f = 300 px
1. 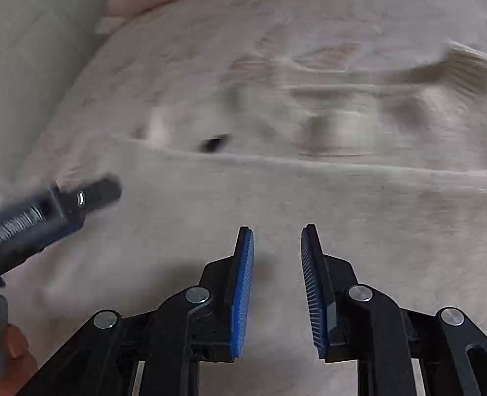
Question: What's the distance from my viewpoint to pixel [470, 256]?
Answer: 12 centimeters

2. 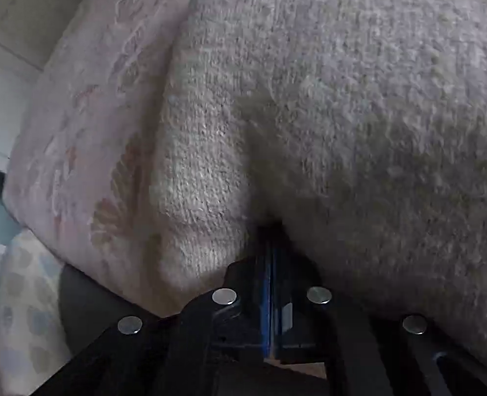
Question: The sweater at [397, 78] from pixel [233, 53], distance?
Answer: 6 centimeters

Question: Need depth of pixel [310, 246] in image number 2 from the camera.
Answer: 10 centimeters

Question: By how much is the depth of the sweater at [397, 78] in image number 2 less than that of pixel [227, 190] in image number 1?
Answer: 15 centimeters

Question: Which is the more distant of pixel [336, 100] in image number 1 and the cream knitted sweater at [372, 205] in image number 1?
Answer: pixel [336, 100] in image number 1

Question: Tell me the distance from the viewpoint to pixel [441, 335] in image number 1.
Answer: 6 centimeters

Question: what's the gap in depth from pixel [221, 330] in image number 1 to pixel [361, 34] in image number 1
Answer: 16 centimeters

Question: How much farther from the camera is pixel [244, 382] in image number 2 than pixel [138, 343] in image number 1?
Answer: 7 centimeters

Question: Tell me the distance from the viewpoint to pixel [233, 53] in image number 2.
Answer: 10 centimeters

